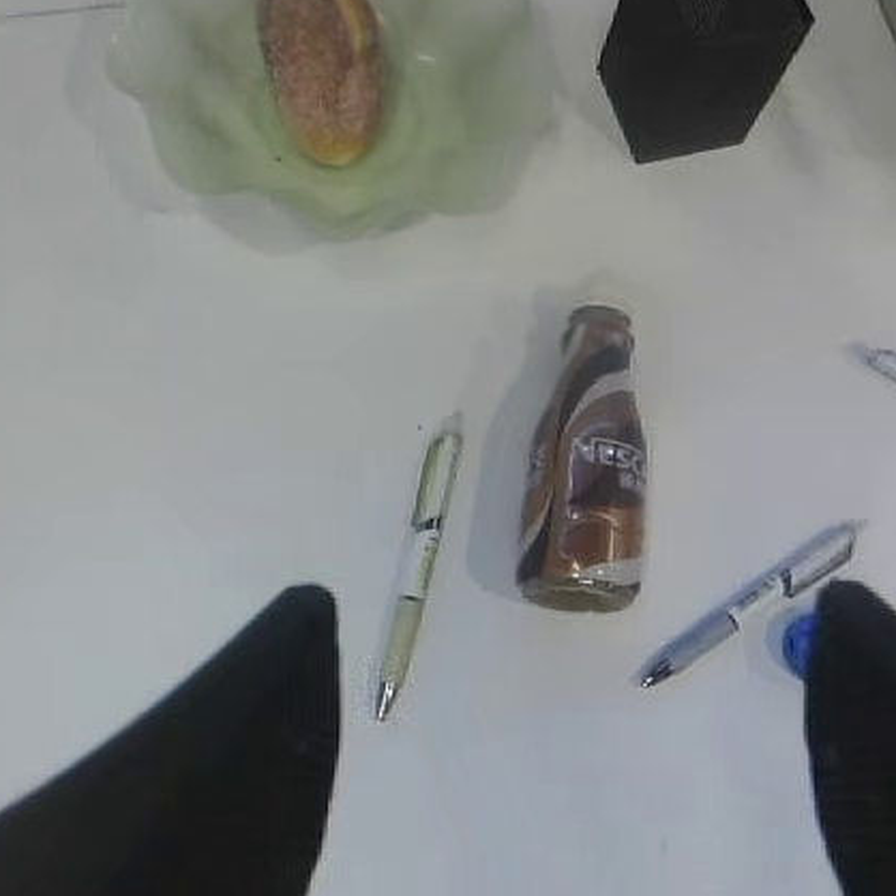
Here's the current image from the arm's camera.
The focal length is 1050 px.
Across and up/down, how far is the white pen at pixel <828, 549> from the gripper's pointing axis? 0.133 meters right, 0.199 meters down.
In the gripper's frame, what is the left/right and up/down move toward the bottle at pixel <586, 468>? 0.009 meters right, 0.135 meters down.
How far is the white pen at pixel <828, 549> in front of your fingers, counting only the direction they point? Approximately 0.368 meters.
